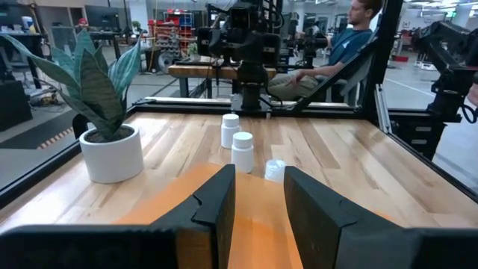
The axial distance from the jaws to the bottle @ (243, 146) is 30 centimetres.
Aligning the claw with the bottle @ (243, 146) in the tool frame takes 1 centimetre to the left and 11 centimetres down.
